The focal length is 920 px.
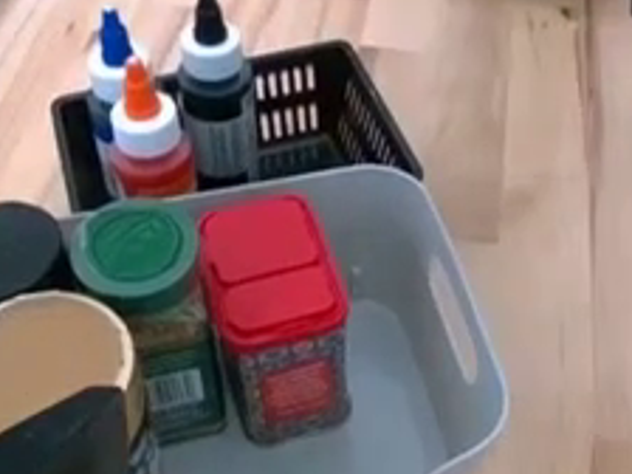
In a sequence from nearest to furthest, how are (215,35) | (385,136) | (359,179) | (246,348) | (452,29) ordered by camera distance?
(246,348) < (359,179) < (215,35) < (385,136) < (452,29)

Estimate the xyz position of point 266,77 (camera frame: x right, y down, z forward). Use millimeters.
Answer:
(-25, -82, 478)

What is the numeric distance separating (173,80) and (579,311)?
0.745 feet

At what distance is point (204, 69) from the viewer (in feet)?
1.350

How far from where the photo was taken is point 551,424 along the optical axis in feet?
1.268

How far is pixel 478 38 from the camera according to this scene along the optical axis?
570 mm

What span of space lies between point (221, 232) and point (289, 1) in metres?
0.292

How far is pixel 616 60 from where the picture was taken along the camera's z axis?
1.816ft

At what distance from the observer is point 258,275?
0.336m

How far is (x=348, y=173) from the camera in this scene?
1.225 feet

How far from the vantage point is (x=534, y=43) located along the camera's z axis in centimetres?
56.5

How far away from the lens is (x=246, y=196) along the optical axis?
368mm

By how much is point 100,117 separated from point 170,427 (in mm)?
138

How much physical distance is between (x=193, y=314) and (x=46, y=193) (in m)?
0.198

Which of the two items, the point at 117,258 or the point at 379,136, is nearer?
the point at 117,258

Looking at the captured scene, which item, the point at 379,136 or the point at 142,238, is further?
the point at 379,136

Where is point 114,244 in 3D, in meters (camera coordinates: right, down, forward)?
(-0.068, 0.003, 0.313)

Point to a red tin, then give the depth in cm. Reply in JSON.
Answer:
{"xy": [272, 311], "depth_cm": 32.7}
